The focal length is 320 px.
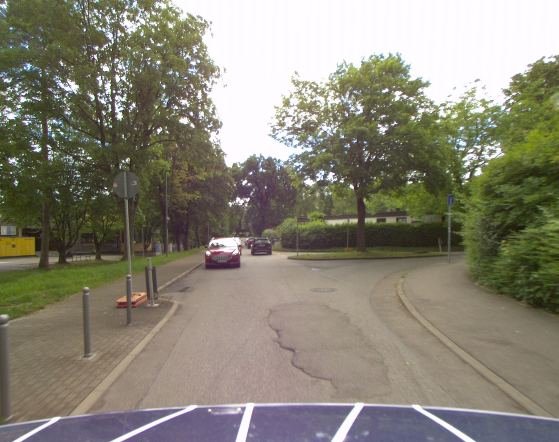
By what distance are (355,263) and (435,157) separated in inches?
281

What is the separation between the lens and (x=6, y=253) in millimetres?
29359

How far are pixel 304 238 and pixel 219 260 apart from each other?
62.1 feet

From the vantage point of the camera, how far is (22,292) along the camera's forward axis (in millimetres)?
7923

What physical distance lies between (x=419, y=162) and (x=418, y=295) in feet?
45.3

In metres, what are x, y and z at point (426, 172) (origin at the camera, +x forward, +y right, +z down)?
(22.94, 9.61, -3.14)

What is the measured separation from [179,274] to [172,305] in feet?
20.1

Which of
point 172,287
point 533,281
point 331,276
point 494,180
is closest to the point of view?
point 533,281

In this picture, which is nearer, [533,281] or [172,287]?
[533,281]

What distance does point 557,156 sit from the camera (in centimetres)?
710

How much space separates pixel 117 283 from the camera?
10718 millimetres

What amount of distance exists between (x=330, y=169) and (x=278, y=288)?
1061cm

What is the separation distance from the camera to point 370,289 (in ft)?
33.9

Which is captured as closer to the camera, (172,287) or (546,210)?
(546,210)

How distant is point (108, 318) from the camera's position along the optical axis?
632 cm

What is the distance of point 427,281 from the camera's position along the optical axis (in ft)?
36.0

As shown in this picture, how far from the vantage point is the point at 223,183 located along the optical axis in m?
33.9

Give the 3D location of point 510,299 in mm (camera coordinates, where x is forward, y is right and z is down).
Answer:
(7168, 4763, 1656)

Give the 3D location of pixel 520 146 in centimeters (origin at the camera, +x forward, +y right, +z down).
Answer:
(928, 623, -191)

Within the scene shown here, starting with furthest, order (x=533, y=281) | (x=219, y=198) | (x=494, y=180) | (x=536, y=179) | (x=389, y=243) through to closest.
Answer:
(x=219, y=198), (x=389, y=243), (x=494, y=180), (x=536, y=179), (x=533, y=281)

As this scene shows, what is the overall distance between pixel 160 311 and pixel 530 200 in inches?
313

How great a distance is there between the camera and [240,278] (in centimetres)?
1287

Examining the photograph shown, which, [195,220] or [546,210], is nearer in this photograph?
[546,210]
